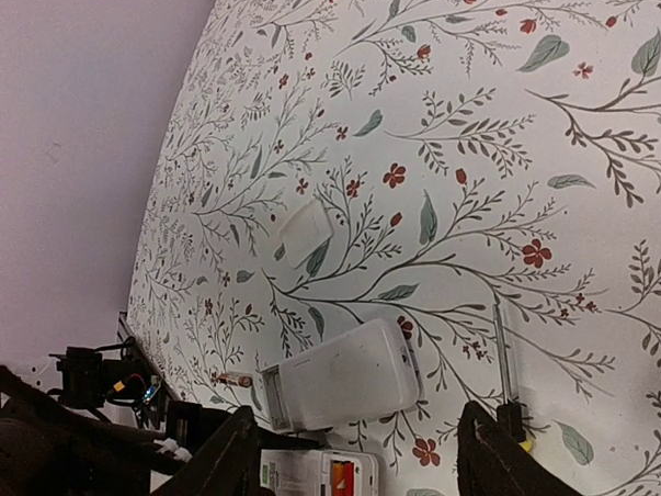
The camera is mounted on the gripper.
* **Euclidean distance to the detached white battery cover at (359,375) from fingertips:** 11cm.
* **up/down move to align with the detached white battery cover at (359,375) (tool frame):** 7cm down.
